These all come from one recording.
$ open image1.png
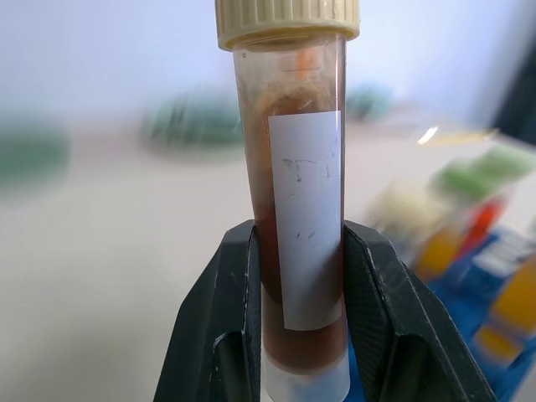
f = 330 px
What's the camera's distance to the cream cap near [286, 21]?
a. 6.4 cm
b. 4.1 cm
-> a
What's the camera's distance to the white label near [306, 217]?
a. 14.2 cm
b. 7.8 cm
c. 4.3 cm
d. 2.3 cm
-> b
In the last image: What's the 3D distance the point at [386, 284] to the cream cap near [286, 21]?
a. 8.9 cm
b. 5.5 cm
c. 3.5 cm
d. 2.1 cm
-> b
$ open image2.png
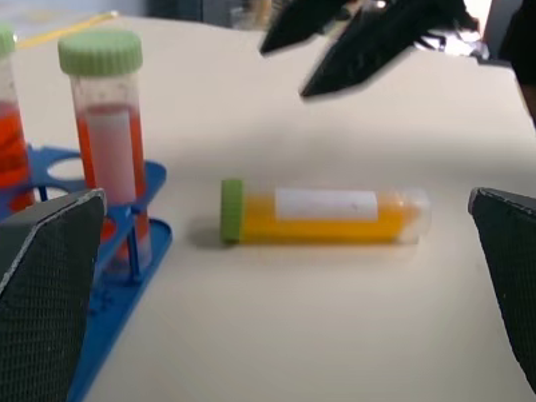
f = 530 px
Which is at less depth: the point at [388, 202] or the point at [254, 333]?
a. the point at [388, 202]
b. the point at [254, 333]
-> b
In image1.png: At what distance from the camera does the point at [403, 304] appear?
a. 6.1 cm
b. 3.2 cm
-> a
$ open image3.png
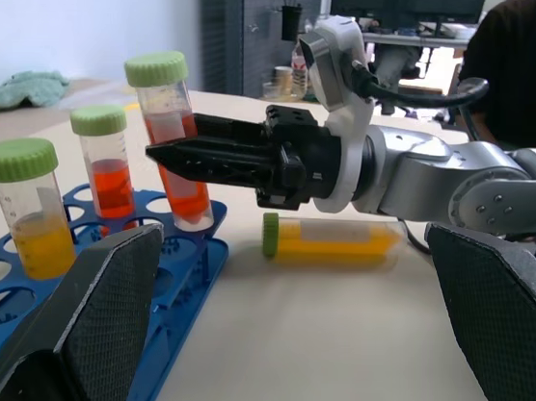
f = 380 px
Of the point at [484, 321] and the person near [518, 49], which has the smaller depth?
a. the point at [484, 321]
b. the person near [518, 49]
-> a
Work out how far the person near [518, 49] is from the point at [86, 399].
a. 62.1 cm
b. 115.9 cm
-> b
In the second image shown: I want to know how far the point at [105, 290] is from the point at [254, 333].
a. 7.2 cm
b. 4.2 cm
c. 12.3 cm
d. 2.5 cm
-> a
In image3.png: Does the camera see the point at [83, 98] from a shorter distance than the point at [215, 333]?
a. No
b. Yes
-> a
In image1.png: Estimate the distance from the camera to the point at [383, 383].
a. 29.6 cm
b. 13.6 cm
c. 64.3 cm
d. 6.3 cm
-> d
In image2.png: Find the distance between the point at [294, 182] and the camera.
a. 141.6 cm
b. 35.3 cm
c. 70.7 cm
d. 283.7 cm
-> b
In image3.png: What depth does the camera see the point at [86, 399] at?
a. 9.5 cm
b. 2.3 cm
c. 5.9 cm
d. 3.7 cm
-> c
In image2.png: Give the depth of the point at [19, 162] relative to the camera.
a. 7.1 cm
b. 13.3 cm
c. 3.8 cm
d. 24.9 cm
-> d
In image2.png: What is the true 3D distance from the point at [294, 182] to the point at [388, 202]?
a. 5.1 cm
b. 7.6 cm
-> b
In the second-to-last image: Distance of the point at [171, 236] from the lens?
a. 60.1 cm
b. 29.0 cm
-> b
